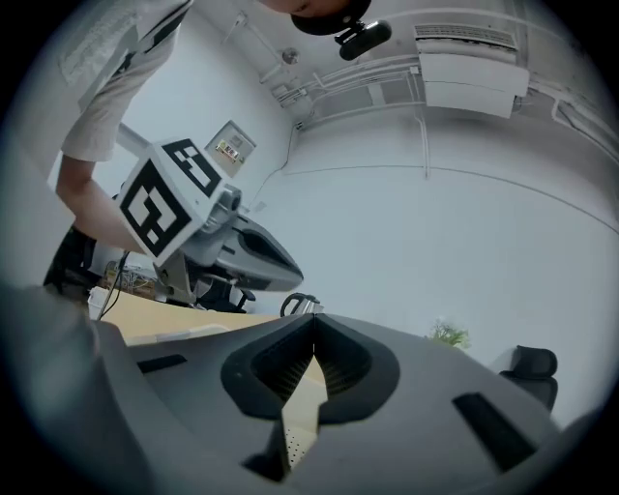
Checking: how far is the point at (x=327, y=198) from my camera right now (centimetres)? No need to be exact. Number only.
121
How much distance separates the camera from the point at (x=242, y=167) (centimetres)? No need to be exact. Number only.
145
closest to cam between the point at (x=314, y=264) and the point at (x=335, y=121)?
point at (x=314, y=264)
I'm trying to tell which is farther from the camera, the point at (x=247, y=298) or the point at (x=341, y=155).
point at (x=341, y=155)
